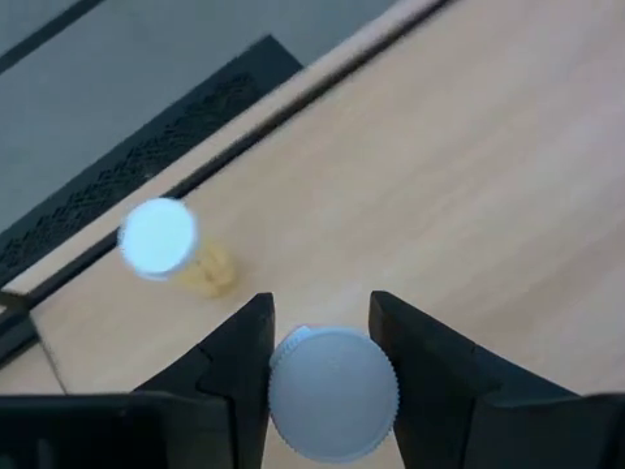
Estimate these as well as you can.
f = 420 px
The depth of the surface at (198, 80) is 131.5 centimeters.
The camera is separated from the surface at (431, 227) by 19.2 centimeters.
The estimated distance from the surface at (431, 227) to the surface at (125, 147) is 53.7 centimeters.
Out of the surface at (100, 252) and the surface at (550, 291), the one further from the camera is the surface at (100, 252).
Of the surface at (267, 147) and the surface at (125, 147), the one with the larger depth is the surface at (125, 147).
In this image, the depth of the surface at (70, 107) is roughly 134.6 centimeters.
